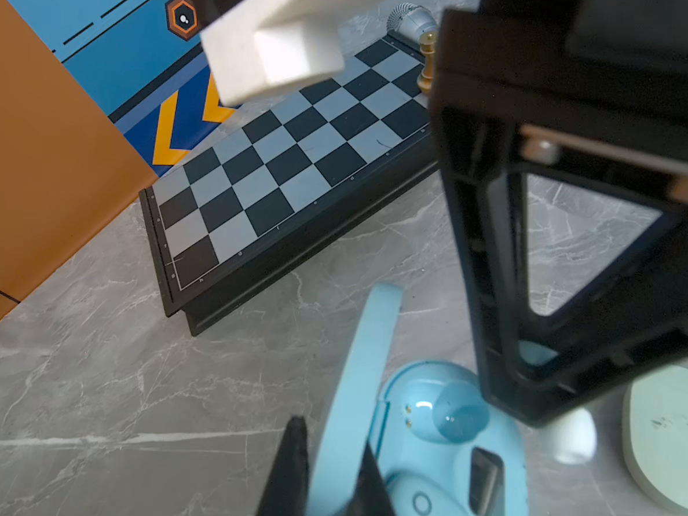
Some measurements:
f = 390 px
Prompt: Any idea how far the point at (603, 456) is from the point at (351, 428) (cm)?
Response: My estimate is 21.0 centimeters.

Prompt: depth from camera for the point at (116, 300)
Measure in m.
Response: Close to 0.371 meters.

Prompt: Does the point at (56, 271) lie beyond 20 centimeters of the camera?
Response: yes

